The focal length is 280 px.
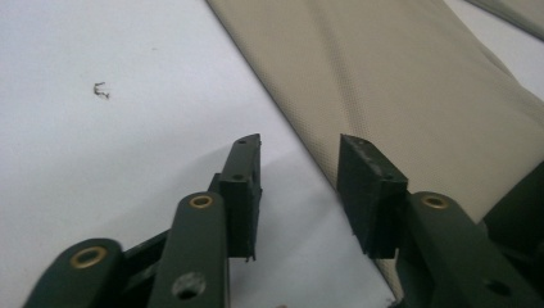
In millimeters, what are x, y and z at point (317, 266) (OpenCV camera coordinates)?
(18, 42, 104)

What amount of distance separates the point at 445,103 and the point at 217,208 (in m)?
0.164

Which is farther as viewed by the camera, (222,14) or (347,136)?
(222,14)

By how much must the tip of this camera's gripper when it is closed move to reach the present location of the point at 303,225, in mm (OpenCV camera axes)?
(3, 23, 0)

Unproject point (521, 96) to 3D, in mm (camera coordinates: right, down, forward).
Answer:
(163, -37, 179)

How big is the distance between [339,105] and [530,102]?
134 millimetres

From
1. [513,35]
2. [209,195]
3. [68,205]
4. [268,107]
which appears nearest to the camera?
[209,195]

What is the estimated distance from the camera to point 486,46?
0.205m

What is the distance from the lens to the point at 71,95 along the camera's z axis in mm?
120

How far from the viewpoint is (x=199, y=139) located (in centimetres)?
12.2

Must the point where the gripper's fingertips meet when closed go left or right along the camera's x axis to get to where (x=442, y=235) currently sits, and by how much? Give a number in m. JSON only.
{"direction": "right", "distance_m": 0.026}

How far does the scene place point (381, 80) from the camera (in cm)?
16.8

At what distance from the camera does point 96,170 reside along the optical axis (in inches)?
4.23

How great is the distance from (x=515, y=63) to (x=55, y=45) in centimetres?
28.9

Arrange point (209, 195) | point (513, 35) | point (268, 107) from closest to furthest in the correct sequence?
1. point (209, 195)
2. point (268, 107)
3. point (513, 35)

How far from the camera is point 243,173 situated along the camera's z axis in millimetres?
77

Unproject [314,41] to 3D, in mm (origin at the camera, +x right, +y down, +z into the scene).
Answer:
(27, -69, 170)

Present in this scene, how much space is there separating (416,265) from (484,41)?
0.722 ft

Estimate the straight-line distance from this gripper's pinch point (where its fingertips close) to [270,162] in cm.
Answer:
1.7

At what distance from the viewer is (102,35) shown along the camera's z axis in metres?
0.140

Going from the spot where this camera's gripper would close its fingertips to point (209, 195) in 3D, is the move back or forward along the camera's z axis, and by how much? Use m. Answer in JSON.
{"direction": "back", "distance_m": 0.041}

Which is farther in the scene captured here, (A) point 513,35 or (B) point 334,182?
(A) point 513,35

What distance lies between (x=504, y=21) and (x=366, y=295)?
26.4cm

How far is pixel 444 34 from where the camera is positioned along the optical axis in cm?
20.4

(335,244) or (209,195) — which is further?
(335,244)

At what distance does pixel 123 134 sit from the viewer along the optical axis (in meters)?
0.117
